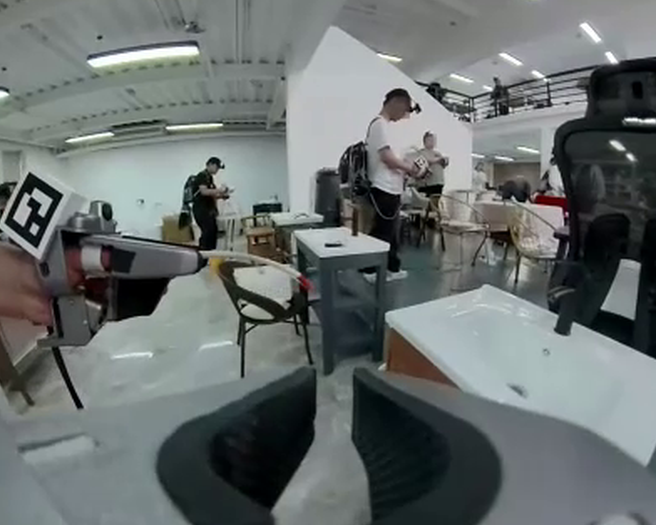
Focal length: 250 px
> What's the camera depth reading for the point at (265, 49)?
8.3 feet
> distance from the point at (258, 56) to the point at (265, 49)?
0.7 feet
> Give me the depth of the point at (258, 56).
8.8 feet
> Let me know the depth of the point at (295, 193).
10.5 feet
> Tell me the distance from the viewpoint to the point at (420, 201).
10.5 feet
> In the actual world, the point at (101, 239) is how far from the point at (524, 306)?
3.0 feet
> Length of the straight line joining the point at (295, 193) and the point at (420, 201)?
5.5 feet
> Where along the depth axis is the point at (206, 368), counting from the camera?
5.1 feet
